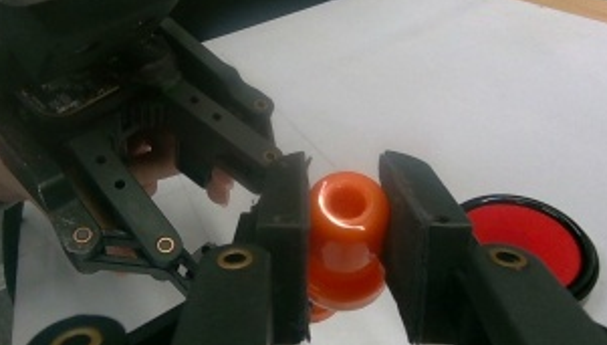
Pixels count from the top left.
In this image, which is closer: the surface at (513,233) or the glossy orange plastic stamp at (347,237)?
glossy orange plastic stamp at (347,237)
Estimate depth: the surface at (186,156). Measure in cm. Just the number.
17.3
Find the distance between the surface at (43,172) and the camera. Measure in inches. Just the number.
4.8
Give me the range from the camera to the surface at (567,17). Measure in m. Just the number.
0.404
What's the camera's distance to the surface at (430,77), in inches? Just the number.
14.1
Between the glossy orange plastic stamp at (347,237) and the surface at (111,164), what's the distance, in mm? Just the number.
81
